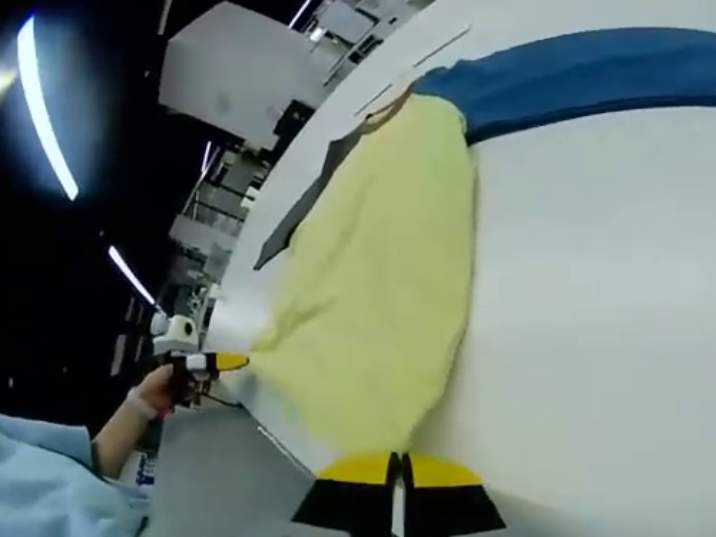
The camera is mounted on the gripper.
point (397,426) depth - 0.15 metres.
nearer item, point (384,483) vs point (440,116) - Point (384,483).
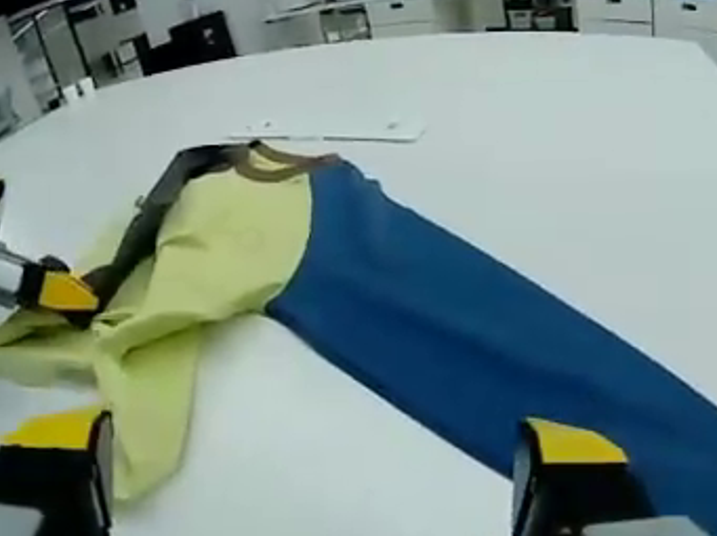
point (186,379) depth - 0.26 metres.
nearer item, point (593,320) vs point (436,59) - Point (593,320).
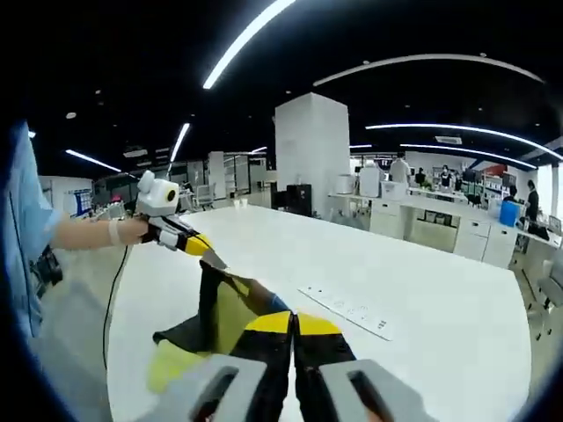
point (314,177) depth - 2.95 metres.
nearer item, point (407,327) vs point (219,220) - Point (407,327).
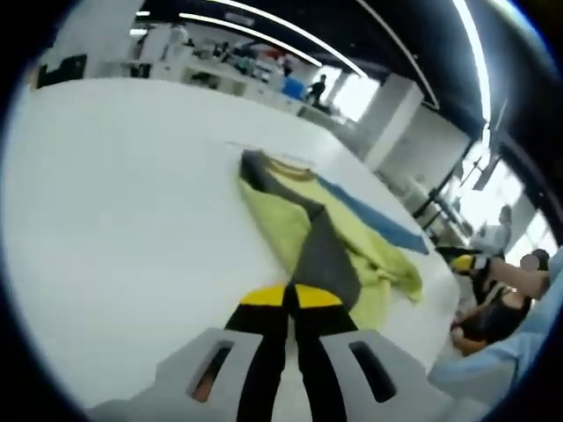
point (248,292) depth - 0.17 metres.
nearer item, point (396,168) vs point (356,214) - Point (356,214).
